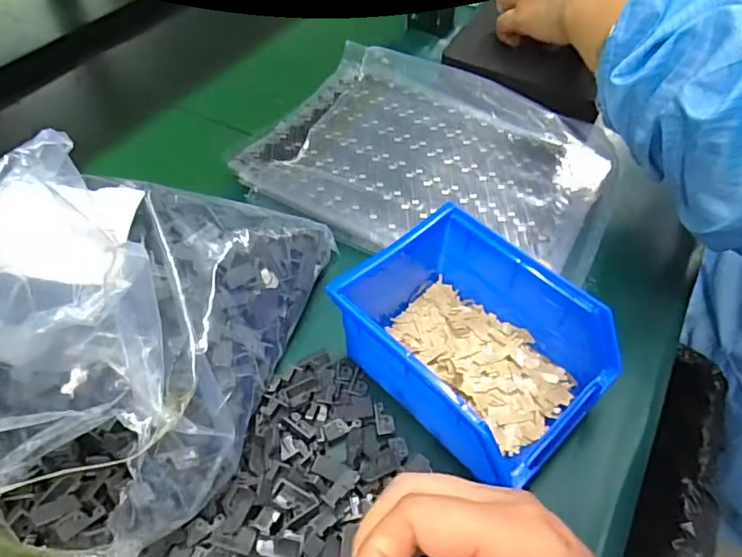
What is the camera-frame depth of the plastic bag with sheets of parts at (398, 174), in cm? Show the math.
Opposite edges: (236, 154), (589, 272)
Real span parallel to the image plane: about 31.5 cm
Span in the image = sqrt((589 - 236)^2 + (272 - 154)^2) = 372 px
Focal length: about 550 px
Depth = focal length * real span / span in the image = 550 * 31.5 / 372 = 46.6 cm
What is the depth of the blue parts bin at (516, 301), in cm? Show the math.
Opposite edges: (331, 280), (535, 476)
Real span parallel to the image plane: about 16.5 cm
Span in the image = sqrt((535 - 331)^2 + (476 - 280)^2) = 283 px
Depth = focal length * real span / span in the image = 550 * 16.5 / 283 = 32.1 cm
